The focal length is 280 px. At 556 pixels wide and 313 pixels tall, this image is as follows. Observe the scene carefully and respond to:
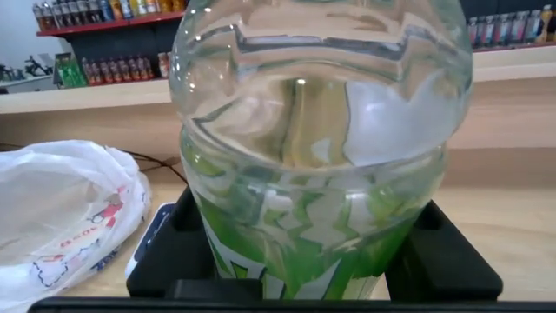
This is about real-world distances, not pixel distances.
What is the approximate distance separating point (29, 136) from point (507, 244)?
104.4 centimetres

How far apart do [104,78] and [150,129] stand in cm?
162.4

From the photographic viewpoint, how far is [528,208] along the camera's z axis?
0.393 m

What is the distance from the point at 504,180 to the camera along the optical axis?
17.81 inches

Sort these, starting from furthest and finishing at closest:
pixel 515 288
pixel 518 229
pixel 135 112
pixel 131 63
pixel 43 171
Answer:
pixel 131 63
pixel 135 112
pixel 43 171
pixel 518 229
pixel 515 288

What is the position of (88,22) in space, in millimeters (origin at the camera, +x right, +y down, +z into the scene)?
(-1252, -896, 1890)

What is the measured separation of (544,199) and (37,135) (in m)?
1.082

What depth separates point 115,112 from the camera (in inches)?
26.57

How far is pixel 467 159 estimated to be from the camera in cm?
51.8

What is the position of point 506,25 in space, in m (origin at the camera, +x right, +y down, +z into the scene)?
(1.216, -0.688, 1.487)

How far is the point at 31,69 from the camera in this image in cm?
299.5

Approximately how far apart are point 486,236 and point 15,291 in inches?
22.86

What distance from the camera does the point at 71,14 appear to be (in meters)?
1.862

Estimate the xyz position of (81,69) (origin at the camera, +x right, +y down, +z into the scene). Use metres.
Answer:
(-1.402, -0.623, 2.043)

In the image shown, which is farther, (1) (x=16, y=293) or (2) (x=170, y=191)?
(2) (x=170, y=191)

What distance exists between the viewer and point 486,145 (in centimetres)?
53.5

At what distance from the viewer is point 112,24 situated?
1876 mm

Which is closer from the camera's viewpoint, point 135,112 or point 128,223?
point 128,223

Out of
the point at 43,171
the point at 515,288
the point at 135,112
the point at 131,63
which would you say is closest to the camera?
the point at 515,288

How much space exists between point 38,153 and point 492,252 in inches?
26.72

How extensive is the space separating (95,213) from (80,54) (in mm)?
2122

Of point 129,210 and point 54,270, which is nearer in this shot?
point 54,270

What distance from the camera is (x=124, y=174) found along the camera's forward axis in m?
0.497
